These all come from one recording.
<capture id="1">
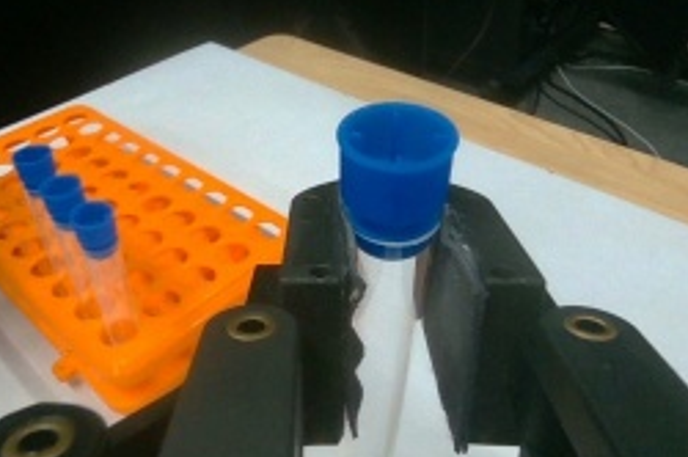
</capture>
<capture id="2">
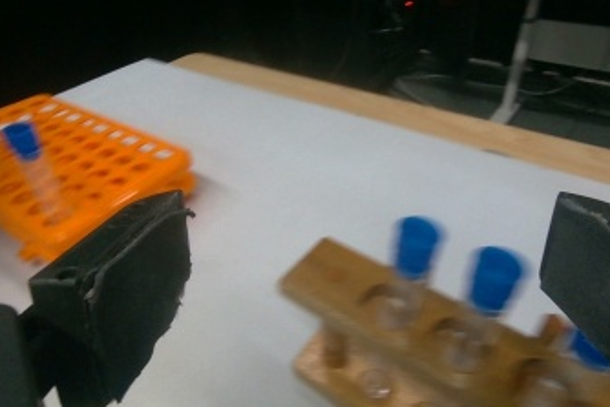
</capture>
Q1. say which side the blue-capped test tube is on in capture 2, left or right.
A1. Right

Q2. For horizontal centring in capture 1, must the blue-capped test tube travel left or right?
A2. Right

